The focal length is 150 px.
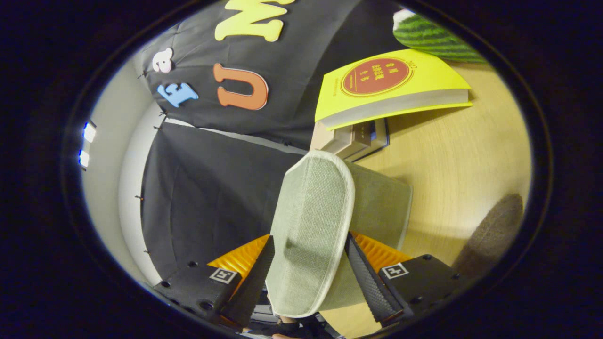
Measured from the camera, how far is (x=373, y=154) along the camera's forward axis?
0.32 m

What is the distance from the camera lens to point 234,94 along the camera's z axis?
592 mm

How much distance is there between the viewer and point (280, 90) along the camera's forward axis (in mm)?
535

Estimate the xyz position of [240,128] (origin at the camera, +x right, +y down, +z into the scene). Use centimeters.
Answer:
(-42.6, -31.3, 88.2)

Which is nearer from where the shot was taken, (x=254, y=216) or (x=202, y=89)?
(x=202, y=89)

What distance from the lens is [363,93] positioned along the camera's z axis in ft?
0.63

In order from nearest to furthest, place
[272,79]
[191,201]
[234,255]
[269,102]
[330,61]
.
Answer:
1. [234,255]
2. [330,61]
3. [272,79]
4. [269,102]
5. [191,201]

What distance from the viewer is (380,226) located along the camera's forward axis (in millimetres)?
151

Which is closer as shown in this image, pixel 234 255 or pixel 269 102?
pixel 234 255

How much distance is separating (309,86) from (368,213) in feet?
1.79

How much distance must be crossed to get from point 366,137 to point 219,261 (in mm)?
315

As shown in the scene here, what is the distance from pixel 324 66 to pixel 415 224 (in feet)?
1.79

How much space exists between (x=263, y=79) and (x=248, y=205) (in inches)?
31.66

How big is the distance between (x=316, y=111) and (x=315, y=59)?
1.009 ft

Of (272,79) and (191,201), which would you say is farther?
(191,201)

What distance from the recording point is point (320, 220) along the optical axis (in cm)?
11.7

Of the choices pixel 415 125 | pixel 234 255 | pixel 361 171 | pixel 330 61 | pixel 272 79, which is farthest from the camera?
pixel 272 79

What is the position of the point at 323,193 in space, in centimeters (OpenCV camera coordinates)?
(1.4, 2.1, 12.2)

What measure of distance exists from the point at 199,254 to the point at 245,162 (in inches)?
32.05

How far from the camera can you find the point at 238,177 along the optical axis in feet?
2.97

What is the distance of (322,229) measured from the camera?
0.11 meters

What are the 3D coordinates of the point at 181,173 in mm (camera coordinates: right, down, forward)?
(-890, 17, 804)

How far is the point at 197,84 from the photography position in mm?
520
